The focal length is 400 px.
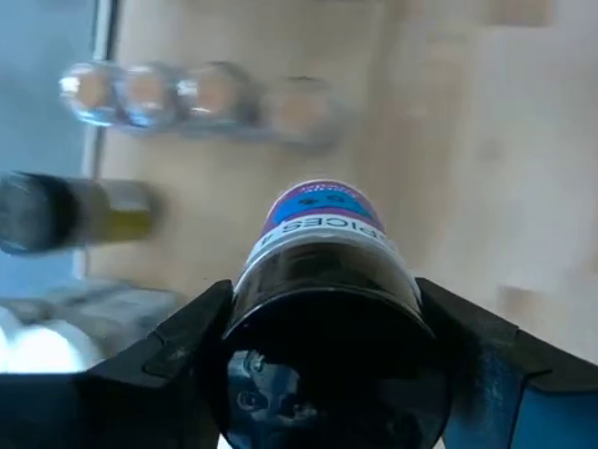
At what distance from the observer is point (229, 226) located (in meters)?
0.291

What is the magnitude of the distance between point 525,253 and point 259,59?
0.231 metres

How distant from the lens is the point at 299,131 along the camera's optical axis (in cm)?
21.9

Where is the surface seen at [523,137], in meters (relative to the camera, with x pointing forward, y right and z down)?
(0.285, 0.157, -0.061)

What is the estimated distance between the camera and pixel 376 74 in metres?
0.306

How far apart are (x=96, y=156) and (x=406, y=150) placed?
0.242 meters

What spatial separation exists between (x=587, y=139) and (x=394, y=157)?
0.418 feet

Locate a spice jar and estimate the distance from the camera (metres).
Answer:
(323,270), 0.075 metres

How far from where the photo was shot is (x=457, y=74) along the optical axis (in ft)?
0.962

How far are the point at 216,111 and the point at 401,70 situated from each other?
0.499 ft

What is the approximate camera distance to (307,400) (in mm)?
72

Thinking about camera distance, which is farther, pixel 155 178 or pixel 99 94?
pixel 155 178

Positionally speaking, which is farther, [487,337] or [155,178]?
[155,178]

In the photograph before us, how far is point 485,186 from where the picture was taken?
292mm

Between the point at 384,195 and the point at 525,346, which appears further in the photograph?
the point at 384,195

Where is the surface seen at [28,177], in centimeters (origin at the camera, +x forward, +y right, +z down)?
(20.6, -14.2, -2.4)

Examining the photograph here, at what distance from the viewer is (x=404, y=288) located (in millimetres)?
79

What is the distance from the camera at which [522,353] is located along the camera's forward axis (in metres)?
0.065
